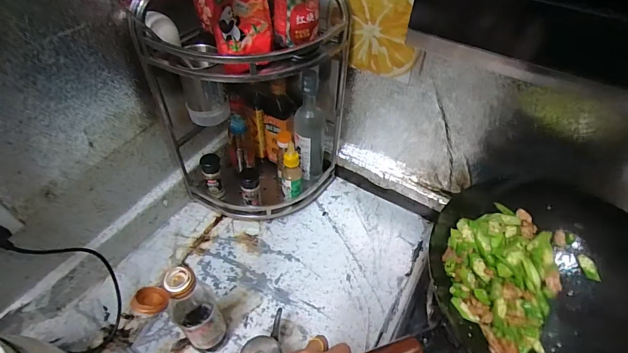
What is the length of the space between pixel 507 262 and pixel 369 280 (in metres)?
0.270

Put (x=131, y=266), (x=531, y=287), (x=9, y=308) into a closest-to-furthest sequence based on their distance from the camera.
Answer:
(x=531, y=287) → (x=9, y=308) → (x=131, y=266)

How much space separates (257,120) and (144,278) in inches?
15.31

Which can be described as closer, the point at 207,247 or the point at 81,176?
the point at 81,176

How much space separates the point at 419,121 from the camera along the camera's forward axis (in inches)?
25.84

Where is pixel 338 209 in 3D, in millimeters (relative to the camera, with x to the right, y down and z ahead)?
(56, 76, 795)

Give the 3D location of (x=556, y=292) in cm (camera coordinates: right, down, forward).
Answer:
(35.1, 16.7, 50.5)

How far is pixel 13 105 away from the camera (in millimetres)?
435

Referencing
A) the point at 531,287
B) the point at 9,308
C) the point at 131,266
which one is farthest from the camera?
the point at 131,266

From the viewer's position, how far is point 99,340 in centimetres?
58.7

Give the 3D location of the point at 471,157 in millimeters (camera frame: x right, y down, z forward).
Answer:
(290, -36, 646)

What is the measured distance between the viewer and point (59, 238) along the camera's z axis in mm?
577

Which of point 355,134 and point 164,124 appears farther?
point 355,134

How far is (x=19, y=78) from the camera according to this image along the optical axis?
17.06 inches

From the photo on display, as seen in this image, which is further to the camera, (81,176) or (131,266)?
(131,266)

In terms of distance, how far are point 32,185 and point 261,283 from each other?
399 millimetres

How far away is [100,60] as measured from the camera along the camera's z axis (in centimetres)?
50.9

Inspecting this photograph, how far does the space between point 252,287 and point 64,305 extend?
0.326 meters

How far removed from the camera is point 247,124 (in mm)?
756

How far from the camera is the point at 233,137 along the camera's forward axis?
0.748 m

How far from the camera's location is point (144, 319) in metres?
0.623

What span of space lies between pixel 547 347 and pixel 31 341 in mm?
788

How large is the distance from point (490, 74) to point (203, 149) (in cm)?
57.5
